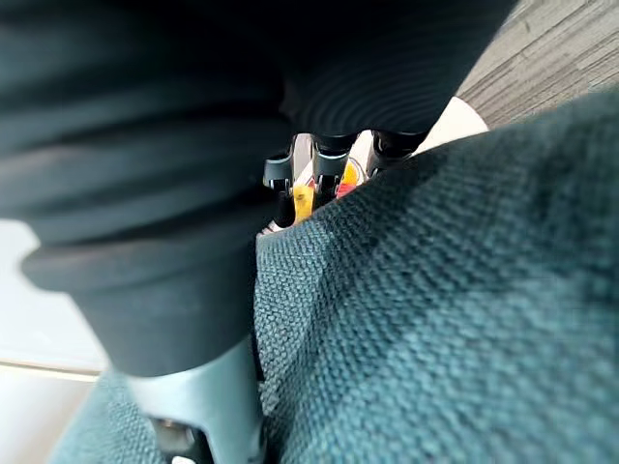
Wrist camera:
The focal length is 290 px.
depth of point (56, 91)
0.04 m.

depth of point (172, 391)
0.06 m.

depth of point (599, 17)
0.61 m.

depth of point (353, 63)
0.06 m.

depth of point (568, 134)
0.06 m.

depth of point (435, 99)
0.08 m.

